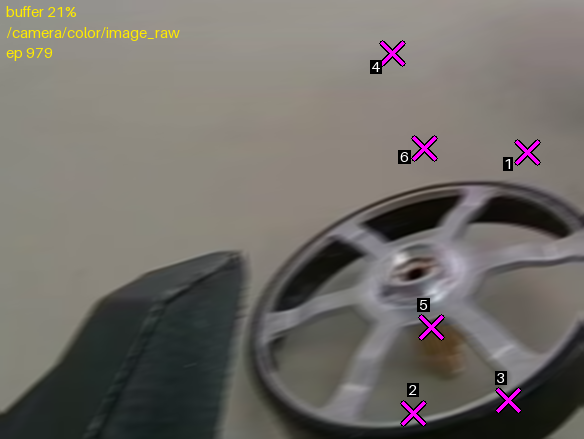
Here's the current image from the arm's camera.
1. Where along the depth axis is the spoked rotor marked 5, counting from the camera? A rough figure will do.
15 centimeters
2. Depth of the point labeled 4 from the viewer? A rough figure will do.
26 centimeters
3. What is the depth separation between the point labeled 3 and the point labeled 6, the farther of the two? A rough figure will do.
10 centimeters
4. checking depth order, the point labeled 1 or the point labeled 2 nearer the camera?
the point labeled 2
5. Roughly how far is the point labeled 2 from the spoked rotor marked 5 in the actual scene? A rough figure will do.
2 centimeters
